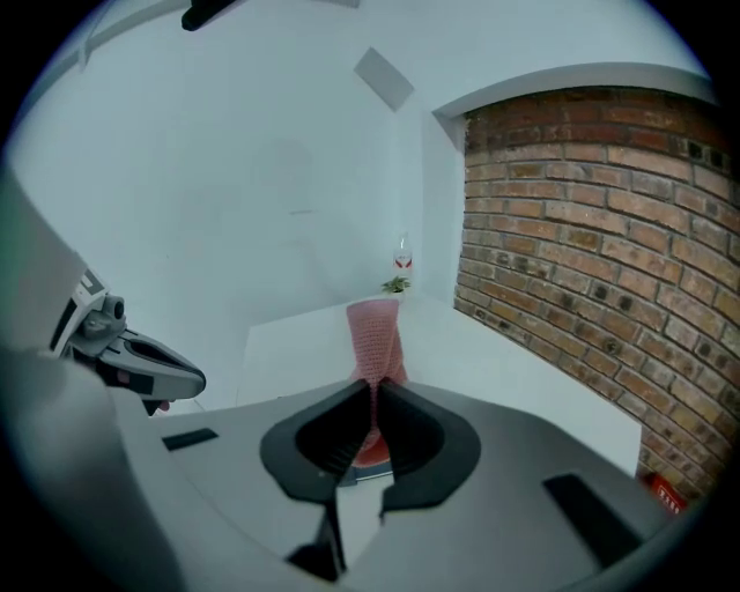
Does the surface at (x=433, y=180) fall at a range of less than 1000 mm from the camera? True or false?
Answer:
True
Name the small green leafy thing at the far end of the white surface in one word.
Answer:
Plant
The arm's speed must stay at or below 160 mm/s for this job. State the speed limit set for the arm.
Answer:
160 mm/s
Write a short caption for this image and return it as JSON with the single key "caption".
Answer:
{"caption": "A gripper holding a pink cloth above a white table"}
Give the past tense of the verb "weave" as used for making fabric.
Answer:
Wove
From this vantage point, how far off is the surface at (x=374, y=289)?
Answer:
That's 713 mm.
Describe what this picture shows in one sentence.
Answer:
A gripper with black fingertips holds up a pink cloth over a white table, with a brick wall on the right and another gripper on the left.
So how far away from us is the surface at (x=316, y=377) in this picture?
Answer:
Maybe 304 mm.
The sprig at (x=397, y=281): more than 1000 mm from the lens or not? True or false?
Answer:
False
